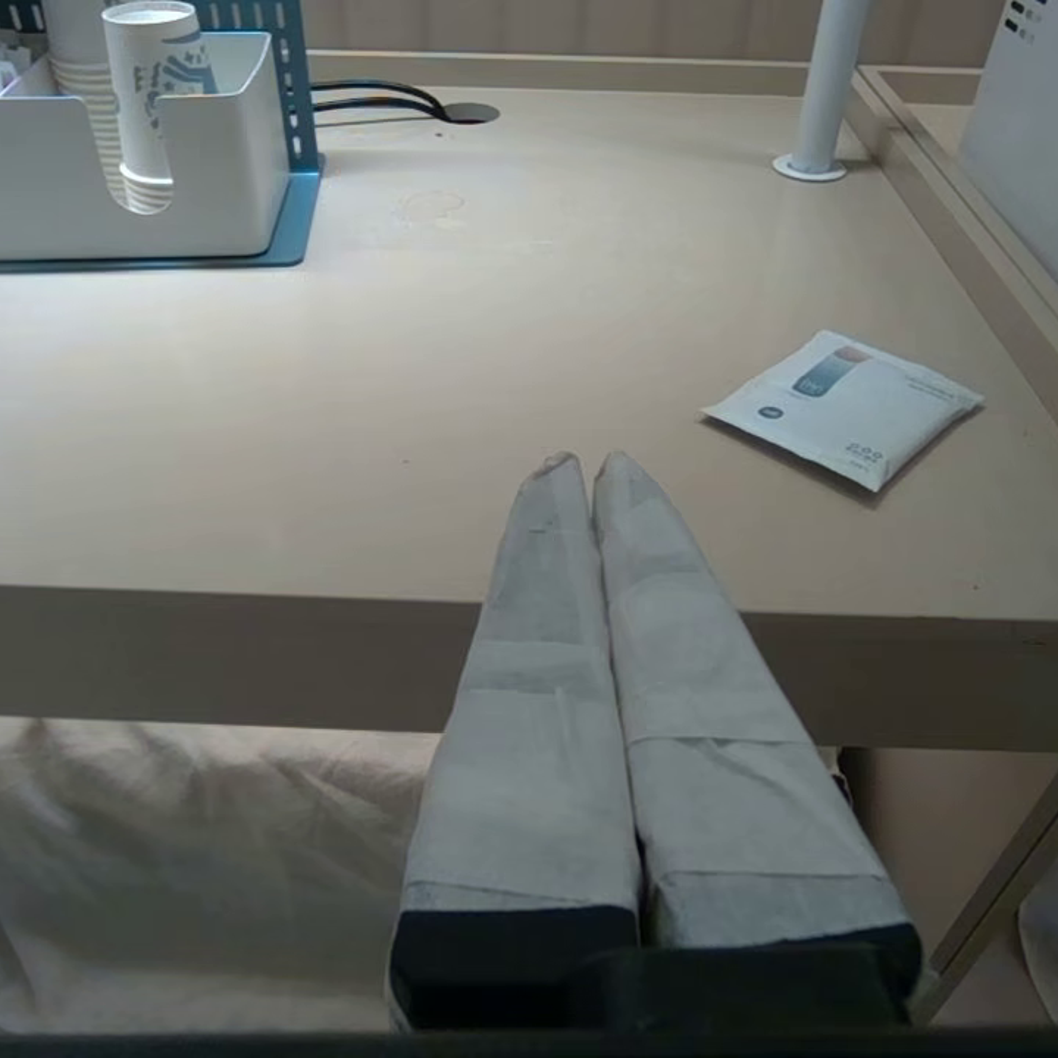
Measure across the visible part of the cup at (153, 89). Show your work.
Physical span ≈ 5.8 cm
Endpoints: (114, 95), (213, 80)
Apparent span = √((213 − 114)² + (95 − 80)²) = 100 px
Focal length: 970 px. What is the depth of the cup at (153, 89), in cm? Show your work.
Depth = focal length × physical span ÷ apparent span = 970 × 5.8 ÷ 100 = 56.3 cm
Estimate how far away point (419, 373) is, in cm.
54.2
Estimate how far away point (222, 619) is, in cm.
42.1
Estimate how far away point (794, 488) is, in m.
0.468
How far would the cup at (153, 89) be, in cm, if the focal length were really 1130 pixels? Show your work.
Depth = focal length × physical span ÷ apparent span = 1130 × 5.8 ÷ 100 = 65.5 cm
